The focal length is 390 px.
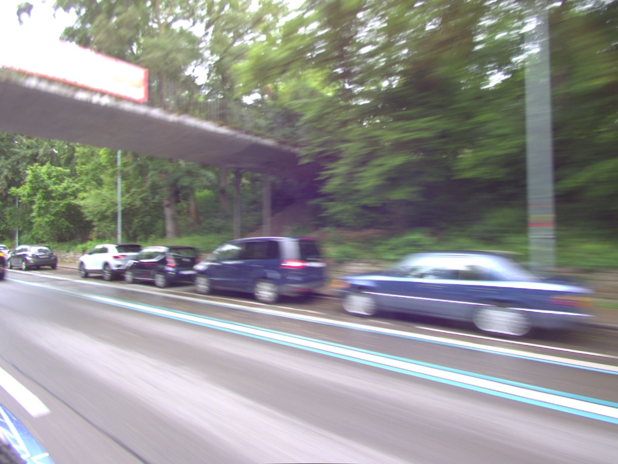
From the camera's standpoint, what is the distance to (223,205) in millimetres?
30461

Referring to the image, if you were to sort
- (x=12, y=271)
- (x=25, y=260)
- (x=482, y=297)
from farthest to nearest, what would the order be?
1. (x=25, y=260)
2. (x=12, y=271)
3. (x=482, y=297)

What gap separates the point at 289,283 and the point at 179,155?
326 inches

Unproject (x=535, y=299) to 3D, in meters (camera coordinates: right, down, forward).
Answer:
(3.57, 1.04, 6.02)

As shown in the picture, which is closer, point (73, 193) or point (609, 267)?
point (609, 267)

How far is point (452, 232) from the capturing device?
41.3 feet

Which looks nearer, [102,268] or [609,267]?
[609,267]

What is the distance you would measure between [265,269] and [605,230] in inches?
351

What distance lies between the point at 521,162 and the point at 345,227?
7311 millimetres

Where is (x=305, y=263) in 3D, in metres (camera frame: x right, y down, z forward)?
(-0.08, 0.76, 9.78)

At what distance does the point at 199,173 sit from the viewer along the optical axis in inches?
827

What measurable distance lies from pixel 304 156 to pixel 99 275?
9998 millimetres

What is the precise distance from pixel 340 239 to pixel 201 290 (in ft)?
20.3

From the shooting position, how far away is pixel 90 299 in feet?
35.9

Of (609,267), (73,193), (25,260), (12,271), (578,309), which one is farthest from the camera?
(73,193)

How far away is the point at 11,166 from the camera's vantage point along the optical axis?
115 ft

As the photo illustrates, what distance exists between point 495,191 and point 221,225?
15.8 meters

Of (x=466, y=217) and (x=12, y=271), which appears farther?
(x=12, y=271)

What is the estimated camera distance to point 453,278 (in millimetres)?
7066

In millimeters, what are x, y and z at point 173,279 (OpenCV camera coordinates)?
(-4692, 1611, 13434)

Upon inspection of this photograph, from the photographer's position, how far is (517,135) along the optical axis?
9.94 metres

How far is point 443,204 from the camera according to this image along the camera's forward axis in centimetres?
1462

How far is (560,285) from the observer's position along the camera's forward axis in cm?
591
